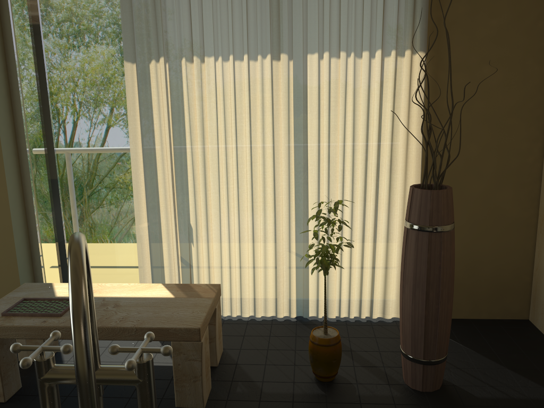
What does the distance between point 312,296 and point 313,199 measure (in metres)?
0.63

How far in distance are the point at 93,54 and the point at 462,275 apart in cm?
269

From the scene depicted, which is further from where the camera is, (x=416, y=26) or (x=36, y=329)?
(x=416, y=26)

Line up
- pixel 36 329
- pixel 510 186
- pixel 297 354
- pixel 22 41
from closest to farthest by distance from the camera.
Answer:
pixel 36 329 → pixel 297 354 → pixel 510 186 → pixel 22 41

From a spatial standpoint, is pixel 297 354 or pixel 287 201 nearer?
pixel 297 354

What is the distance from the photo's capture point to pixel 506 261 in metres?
2.88

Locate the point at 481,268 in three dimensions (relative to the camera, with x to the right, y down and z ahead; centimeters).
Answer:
(129, 44, 290)

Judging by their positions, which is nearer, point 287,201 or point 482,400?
point 482,400

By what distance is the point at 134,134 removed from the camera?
2843 mm

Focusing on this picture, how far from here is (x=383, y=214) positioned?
2.84 m

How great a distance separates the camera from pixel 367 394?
2.23m

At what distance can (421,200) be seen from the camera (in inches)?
81.7

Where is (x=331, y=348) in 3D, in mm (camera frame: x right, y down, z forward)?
(285, 731, 2266)

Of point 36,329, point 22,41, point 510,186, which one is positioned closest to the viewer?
point 36,329

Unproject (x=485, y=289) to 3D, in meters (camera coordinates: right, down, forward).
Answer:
(1.32, 0.58, 2.92)

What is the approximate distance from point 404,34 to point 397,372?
181cm

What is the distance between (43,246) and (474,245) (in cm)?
284

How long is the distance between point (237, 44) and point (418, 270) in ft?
5.19

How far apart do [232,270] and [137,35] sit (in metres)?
1.52

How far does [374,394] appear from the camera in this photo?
7.31 feet

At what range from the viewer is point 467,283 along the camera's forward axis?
2.92m

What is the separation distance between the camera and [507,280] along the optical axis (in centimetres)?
290

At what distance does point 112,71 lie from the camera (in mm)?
2988
